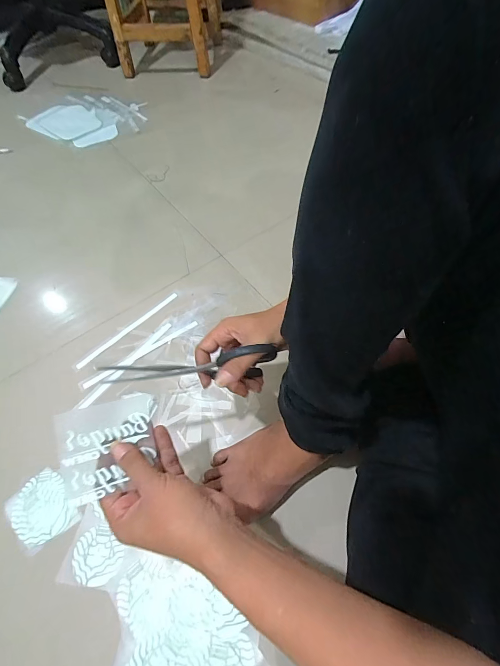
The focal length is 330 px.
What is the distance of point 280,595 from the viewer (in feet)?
0.823

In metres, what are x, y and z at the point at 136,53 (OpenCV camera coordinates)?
(-0.421, -1.039, 1.229)

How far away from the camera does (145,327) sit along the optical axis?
0.616 m

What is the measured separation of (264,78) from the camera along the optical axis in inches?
43.62

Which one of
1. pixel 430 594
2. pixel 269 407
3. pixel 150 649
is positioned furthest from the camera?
pixel 269 407

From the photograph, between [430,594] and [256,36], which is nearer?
[430,594]

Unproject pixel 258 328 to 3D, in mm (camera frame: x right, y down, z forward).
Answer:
(10, -6, 403)

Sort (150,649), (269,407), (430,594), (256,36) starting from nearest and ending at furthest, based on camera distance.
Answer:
1. (430,594)
2. (150,649)
3. (269,407)
4. (256,36)

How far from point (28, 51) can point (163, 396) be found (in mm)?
1375

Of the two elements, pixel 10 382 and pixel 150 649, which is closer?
pixel 150 649

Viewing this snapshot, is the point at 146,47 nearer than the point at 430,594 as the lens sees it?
No

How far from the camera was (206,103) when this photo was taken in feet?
3.385

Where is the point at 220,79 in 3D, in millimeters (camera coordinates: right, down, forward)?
(-98, -849, 1111)

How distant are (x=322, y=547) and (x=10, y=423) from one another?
0.542 m

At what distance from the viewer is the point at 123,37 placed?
1.006 m

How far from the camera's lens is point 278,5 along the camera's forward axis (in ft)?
3.875

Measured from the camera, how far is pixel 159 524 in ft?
0.911

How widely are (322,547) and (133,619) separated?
24.9cm

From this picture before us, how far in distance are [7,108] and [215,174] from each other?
2.695 ft

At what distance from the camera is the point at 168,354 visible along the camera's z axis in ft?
1.929

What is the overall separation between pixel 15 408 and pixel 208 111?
96.4 cm

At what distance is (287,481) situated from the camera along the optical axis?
0.434m

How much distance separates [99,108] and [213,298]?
0.822 meters
